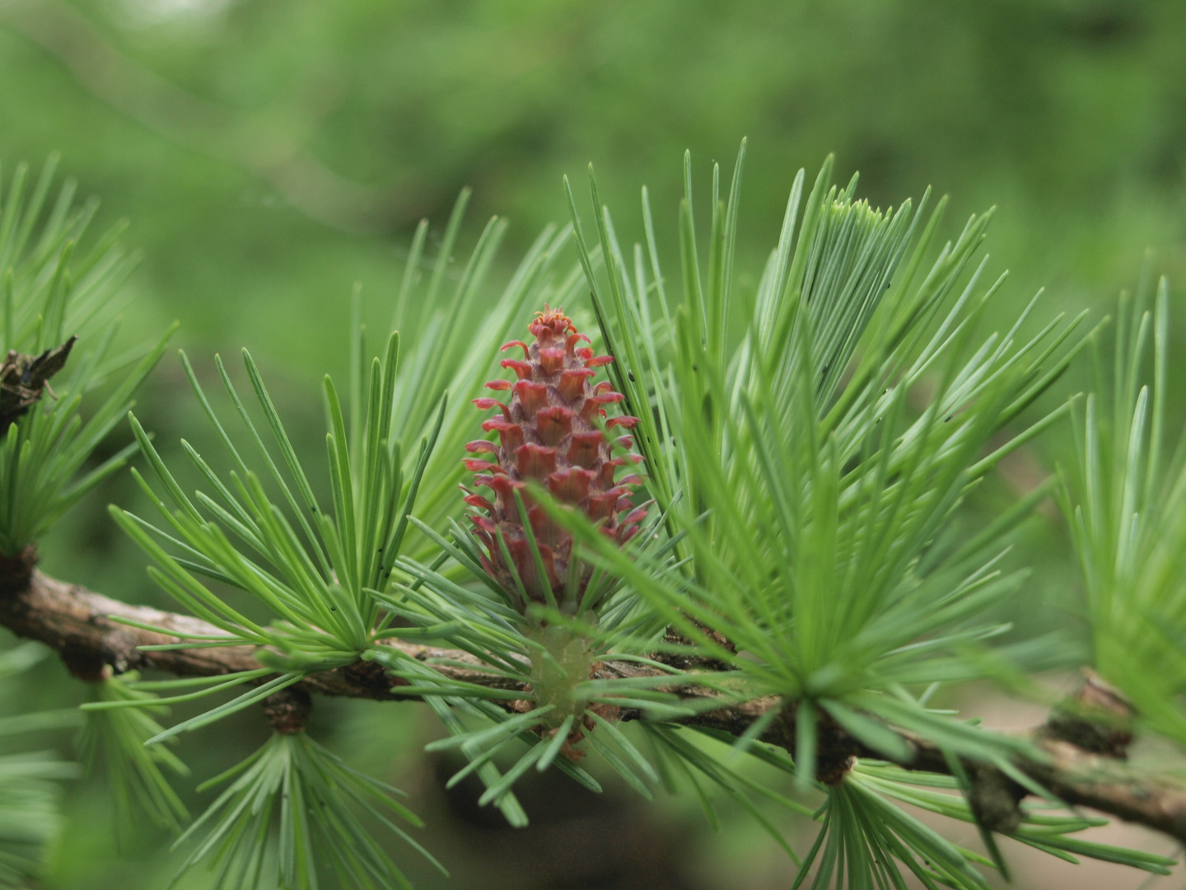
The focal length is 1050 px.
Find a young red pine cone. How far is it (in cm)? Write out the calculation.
Position in the image: (550, 458)
Edge pixels: (541, 601), (562, 313)
Apparent span = sqrt((562 - 541)**2 + (601 - 313)**2) = 289 px
True span ~ 2.3 cm
Distance = focal length * true span / apparent span = 1050 * 2.3 / 289 = 8.4 cm
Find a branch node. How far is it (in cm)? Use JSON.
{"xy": [1094, 719], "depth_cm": 6.7}
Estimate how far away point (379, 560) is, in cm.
8.3
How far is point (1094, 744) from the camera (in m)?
0.069
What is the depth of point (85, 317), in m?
0.117
